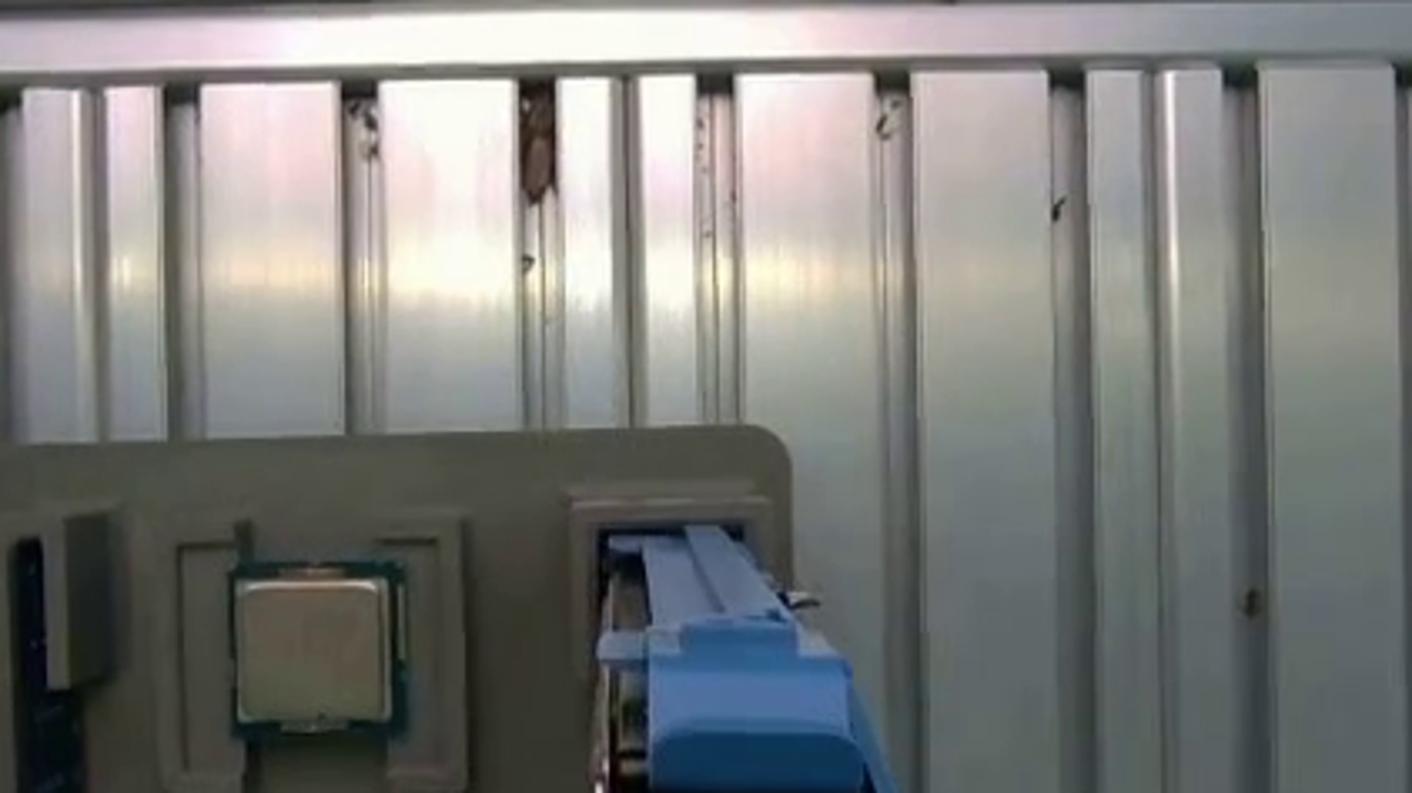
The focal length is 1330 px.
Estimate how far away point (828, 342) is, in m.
0.301
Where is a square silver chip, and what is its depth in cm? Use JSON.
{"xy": [316, 634], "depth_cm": 27.7}
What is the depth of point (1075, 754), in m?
0.303
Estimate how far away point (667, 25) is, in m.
0.301
